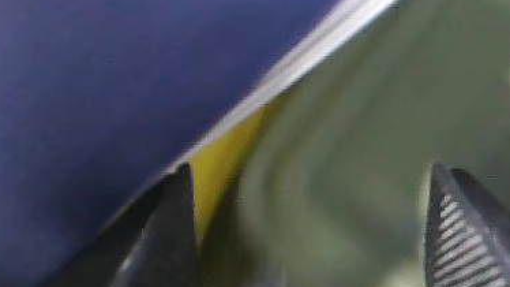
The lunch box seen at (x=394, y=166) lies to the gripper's right.
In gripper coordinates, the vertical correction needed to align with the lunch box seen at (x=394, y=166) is 63 mm down.
